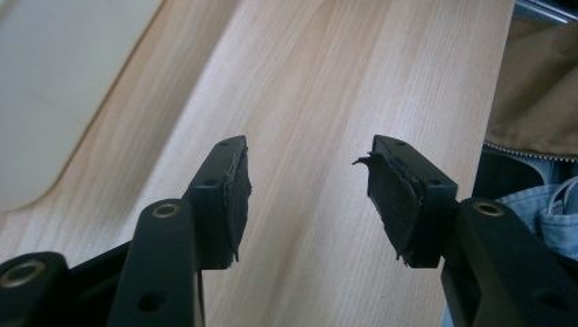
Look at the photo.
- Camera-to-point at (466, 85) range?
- approx. 7.5 in
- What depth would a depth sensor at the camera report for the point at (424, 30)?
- approx. 7.8 in
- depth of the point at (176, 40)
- approx. 7.1 in
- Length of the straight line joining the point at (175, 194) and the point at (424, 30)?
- approx. 7.5 in
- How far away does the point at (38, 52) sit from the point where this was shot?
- approx. 4.5 in
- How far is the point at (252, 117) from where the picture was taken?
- approx. 6.8 in
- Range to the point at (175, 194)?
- approx. 6.3 in
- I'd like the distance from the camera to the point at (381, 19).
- approx. 7.8 in
